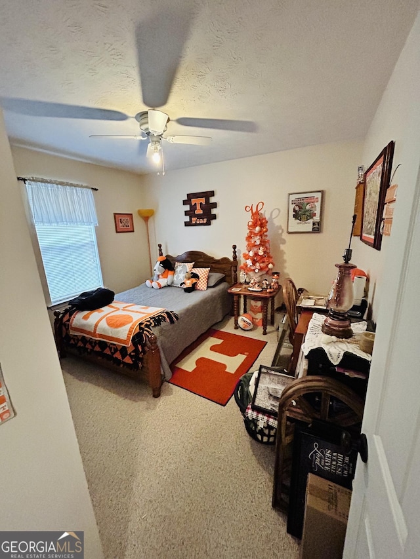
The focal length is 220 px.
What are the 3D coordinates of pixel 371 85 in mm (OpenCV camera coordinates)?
(1143, -1372, 1525)

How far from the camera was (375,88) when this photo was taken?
155 centimetres

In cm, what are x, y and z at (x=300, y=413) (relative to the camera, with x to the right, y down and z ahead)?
(44, 64, 104)

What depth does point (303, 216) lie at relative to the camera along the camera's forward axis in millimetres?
3014

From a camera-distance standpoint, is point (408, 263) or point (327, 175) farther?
point (327, 175)

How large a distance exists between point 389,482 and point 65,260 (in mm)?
3612

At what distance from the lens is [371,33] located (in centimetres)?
111

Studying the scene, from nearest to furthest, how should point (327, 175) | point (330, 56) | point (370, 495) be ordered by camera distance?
point (370, 495)
point (330, 56)
point (327, 175)

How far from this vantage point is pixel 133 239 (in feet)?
13.2

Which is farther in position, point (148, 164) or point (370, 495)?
point (148, 164)

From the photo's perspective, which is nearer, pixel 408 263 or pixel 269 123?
pixel 408 263

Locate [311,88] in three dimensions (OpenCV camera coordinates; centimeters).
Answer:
(73, -137, 155)

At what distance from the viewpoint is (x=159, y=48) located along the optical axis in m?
1.17

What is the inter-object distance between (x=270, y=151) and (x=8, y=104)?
274 centimetres

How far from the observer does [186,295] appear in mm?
3080

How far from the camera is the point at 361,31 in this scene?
1.10 m

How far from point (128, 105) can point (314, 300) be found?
7.41ft

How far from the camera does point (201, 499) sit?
127 centimetres

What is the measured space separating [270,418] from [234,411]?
54cm

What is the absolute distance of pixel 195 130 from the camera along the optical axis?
224 centimetres

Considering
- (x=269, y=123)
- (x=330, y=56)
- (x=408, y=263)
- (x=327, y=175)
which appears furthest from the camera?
(x=327, y=175)

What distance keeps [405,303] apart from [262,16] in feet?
4.58

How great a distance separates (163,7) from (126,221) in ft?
10.4
